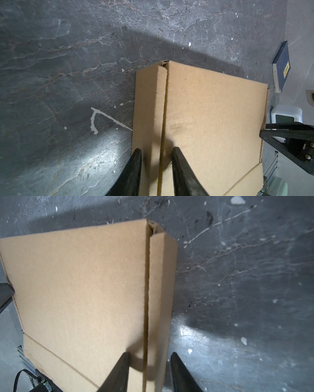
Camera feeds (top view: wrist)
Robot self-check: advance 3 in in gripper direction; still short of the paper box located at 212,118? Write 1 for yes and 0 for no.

0

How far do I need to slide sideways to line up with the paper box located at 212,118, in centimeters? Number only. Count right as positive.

+6.4

